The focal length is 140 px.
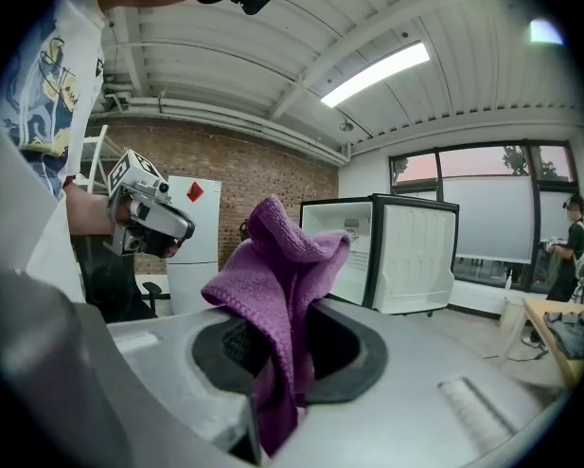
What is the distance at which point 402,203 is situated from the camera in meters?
0.40

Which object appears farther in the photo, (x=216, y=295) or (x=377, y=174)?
(x=377, y=174)

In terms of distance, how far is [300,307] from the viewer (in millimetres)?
93

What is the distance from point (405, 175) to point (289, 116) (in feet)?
6.96

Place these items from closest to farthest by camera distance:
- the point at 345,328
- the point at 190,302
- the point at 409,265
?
the point at 345,328, the point at 409,265, the point at 190,302

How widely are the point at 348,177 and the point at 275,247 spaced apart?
2988 millimetres

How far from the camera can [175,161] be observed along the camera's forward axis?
1.30 meters

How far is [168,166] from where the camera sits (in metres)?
1.26

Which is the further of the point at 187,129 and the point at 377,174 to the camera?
the point at 377,174

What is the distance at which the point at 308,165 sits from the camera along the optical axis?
7.770ft

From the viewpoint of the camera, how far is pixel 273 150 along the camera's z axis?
6.481ft

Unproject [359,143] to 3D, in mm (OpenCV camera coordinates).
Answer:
(1255, -1677, 2224)

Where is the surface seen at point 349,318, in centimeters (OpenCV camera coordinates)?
(3.3, 4.8, 7.2)

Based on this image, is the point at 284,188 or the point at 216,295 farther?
the point at 284,188

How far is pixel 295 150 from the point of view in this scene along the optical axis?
7.199 feet

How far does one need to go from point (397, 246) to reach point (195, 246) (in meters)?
1.40

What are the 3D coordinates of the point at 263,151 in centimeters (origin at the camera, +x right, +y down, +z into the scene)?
(-42.3, -122.4, 189.8)

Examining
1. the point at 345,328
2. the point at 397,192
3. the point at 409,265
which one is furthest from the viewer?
the point at 397,192

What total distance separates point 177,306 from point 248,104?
2489 mm

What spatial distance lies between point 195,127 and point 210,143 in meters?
0.31

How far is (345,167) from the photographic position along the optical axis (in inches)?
104.42

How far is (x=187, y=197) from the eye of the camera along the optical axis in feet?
3.40

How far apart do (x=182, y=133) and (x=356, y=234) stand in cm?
217.5
